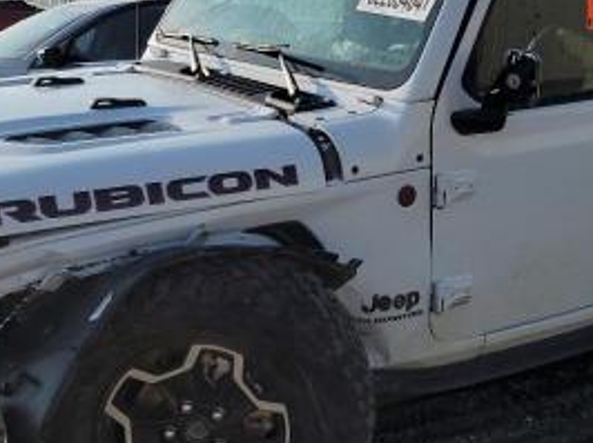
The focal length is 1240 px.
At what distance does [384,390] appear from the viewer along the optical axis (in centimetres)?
405

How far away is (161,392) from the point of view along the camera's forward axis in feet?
11.6

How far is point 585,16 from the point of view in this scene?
4329mm

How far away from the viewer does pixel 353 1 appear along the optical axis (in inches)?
170

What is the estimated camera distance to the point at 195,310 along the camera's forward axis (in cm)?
346

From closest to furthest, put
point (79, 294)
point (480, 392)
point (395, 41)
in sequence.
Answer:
point (79, 294) → point (395, 41) → point (480, 392)

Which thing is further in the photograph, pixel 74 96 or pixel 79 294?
pixel 74 96

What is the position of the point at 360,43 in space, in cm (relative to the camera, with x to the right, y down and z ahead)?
(22, -60, 420)

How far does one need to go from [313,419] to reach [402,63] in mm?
1186

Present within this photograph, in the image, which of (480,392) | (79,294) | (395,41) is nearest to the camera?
(79,294)

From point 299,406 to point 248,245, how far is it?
50 centimetres

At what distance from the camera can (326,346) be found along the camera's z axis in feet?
11.9

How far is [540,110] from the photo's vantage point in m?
4.14

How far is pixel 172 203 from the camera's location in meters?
3.52

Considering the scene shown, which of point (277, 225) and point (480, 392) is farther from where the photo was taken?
point (480, 392)

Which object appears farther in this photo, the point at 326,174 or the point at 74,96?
the point at 74,96

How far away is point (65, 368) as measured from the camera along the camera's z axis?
10.9 ft

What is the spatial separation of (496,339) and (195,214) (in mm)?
1277

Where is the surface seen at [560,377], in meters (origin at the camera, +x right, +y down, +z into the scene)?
(1.16, 0.68, 5.38)

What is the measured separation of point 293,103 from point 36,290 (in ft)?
3.48

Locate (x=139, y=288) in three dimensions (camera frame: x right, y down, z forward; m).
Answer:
(-0.42, 0.18, 3.39)

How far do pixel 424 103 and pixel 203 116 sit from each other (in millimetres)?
705

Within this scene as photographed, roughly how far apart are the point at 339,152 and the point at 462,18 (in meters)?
0.65
